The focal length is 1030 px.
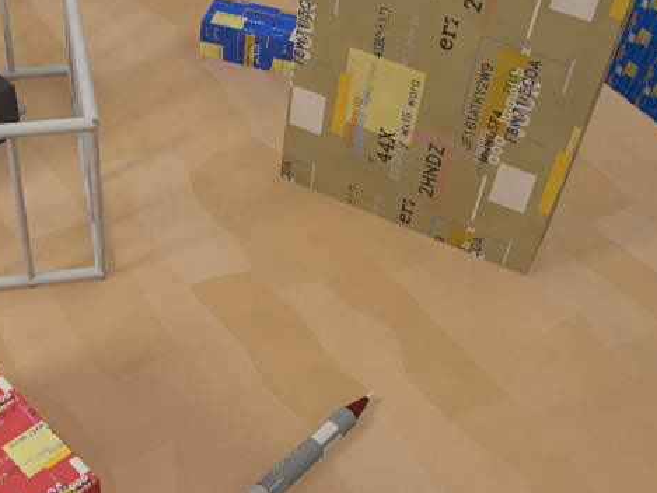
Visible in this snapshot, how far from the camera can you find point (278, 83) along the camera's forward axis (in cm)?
89.9

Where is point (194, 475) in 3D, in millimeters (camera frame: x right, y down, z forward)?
(-82, 139, 621)

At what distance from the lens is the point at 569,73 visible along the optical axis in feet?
2.126

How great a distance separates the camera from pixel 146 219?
76.7cm

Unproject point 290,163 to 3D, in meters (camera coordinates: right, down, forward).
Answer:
(-0.030, -0.065, 0.800)

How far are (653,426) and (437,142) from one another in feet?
0.779

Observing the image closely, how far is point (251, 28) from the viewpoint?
0.889 metres

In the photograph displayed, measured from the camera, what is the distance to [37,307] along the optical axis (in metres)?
0.696

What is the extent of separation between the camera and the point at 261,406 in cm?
66.2

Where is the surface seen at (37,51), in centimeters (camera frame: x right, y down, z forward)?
(-25.6, -17.2, 89.4)

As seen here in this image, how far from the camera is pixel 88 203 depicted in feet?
2.486

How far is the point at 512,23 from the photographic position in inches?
25.30

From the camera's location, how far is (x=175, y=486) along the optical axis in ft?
2.014
